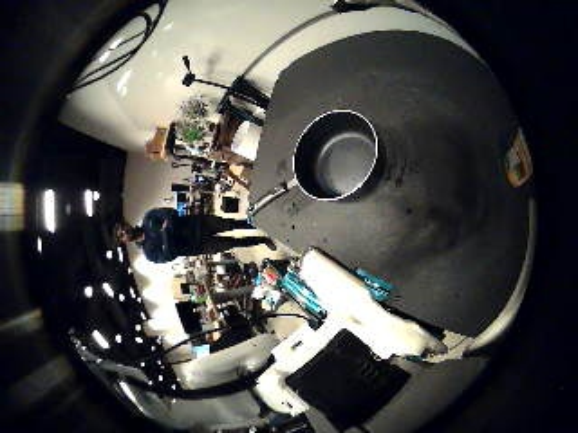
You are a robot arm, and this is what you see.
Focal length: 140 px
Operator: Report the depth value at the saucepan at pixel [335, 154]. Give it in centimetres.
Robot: 33.6 centimetres
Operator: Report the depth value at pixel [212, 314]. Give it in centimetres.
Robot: 137.6 centimetres
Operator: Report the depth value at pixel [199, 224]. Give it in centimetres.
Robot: 121.3 centimetres
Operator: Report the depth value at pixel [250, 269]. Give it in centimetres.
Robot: 219.9 centimetres
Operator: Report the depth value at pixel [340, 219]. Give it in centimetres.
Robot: 32.7 centimetres
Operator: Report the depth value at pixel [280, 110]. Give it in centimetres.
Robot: 53.0 centimetres
